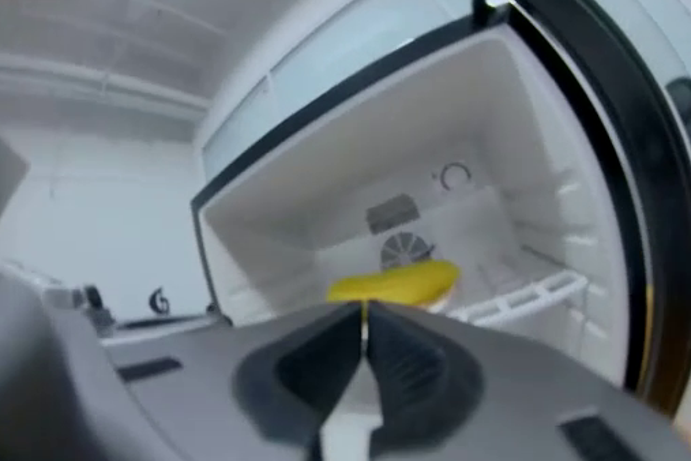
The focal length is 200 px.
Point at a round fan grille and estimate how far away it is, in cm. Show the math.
Pixel: (402, 250)
Opposite edges: (380, 253), (426, 243)
Size in pixels = sqrt((426 - 380)^2 + (253 - 243)^2) = 47 px
True size ≈ 7.7 cm
Distance from the camera = focal length * true size / size in pixels = 200 * 7.7 / 47 = 32.8 cm
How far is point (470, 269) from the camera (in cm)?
28.0
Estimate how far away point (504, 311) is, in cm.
12.8
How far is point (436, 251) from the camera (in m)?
0.30
